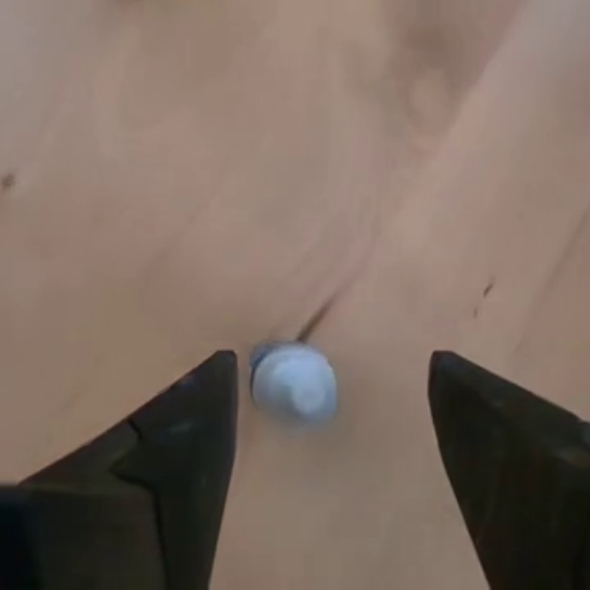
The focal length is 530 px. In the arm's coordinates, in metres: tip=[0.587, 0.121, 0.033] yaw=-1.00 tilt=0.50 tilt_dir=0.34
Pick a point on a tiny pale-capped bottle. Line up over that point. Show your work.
Tiny pale-capped bottle: at (292, 381)
Spot straight below the gripper: (318, 383)
Offset right in the picture ≈ -0.006 m
Offset up in the picture ≈ 0.000 m
Picture right, in the arm's axes = (cos(yaw), sin(yaw)) = (cos(-1.00), sin(-1.00)) = (0.540, -0.841)
Picture up, in the arm's axes = (-sin(yaw), cos(yaw)) = (0.841, 0.540)
Move = offset right × picture right + offset up × picture up = -0.006 × (0.540, -0.841) + 0.000 × (0.841, 0.540) = (-0.003, 0.005) m
Goal = tip + move = (0.587, 0.121) + (-0.003, 0.005) = (0.584, 0.126) m
Distance to move = √((-0.003)² + 0.005²) = 0.006 m
Lined up before moving (within 0.02 m)? 0.006 < 0.02, so yes
